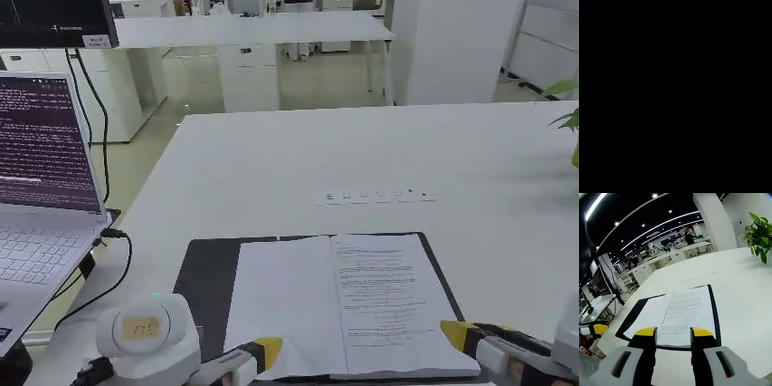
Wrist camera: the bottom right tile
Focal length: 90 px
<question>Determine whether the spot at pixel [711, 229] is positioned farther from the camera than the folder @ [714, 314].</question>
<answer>yes</answer>
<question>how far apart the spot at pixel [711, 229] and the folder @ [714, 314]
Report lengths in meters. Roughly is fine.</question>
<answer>2.7 m</answer>
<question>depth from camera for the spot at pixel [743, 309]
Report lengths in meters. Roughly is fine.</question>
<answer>0.2 m</answer>
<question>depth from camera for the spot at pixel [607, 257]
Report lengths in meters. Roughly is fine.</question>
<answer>3.6 m</answer>
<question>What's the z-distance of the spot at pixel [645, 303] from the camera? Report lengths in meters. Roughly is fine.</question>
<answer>0.5 m</answer>
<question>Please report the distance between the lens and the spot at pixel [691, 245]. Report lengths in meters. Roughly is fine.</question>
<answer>2.9 m</answer>
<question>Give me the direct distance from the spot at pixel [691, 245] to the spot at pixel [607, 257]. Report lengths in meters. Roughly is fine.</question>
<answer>4.5 m</answer>
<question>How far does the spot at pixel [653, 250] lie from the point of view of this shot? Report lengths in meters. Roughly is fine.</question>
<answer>5.4 m</answer>
